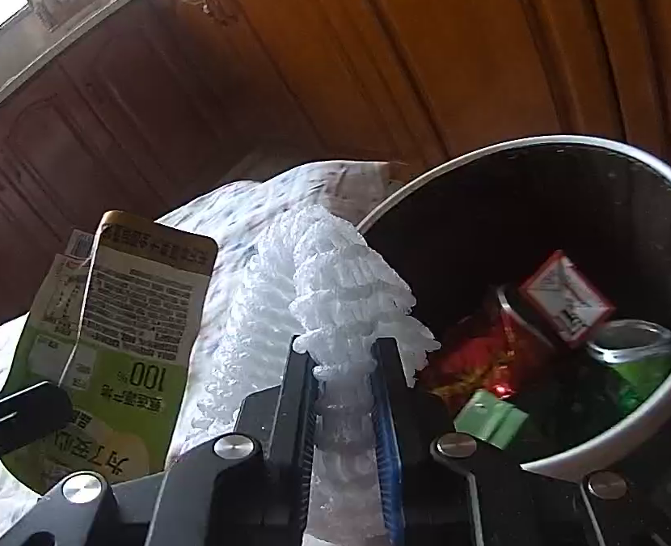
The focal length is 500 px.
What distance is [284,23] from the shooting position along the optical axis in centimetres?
95.6

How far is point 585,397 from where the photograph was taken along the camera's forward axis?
9.15 inches

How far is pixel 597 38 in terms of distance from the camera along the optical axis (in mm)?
493

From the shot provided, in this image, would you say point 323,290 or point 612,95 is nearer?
point 323,290

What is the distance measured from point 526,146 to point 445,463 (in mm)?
237

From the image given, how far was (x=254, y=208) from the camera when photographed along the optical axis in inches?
17.03

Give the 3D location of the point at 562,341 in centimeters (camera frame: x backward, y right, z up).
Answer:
(-24.6, 12.1, -3.9)

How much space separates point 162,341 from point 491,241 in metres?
0.212

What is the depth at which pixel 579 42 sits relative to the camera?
51.6cm

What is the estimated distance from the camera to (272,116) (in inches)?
54.09

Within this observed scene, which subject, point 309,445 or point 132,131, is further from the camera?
point 132,131

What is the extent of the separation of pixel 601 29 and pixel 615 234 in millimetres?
376

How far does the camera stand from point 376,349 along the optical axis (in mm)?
104

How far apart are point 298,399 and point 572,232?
0.827 feet

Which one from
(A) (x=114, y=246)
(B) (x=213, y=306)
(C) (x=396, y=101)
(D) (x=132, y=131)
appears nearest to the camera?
(A) (x=114, y=246)

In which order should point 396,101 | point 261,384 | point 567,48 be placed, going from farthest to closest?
point 396,101 > point 567,48 > point 261,384

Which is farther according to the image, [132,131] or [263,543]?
[132,131]

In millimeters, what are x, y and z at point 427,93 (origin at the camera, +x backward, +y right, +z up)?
(-826, 163, 314)

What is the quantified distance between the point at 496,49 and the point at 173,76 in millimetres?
1191

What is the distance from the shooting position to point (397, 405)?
9.2 centimetres

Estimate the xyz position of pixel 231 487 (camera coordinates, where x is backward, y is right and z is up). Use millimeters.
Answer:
(-74, -17, -35)

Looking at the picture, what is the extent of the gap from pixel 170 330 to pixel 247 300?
0.063m

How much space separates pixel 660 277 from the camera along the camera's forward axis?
0.778 ft
